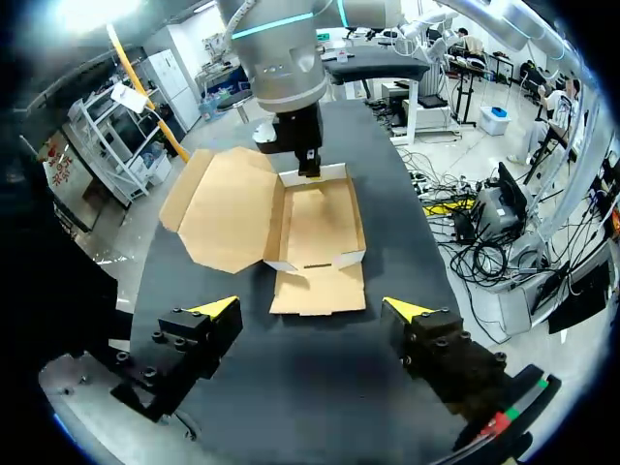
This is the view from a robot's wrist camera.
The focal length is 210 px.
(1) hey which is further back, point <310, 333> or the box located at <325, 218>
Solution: the box located at <325, 218>
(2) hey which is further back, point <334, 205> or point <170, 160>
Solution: point <170, 160>
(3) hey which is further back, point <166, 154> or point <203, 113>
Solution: point <203, 113>
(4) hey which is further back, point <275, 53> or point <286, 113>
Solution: point <286, 113>
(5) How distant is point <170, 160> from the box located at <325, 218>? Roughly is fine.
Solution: 349 centimeters
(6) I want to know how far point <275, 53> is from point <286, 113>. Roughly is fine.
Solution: 9 centimeters
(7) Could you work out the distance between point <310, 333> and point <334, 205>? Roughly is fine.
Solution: 23 centimeters
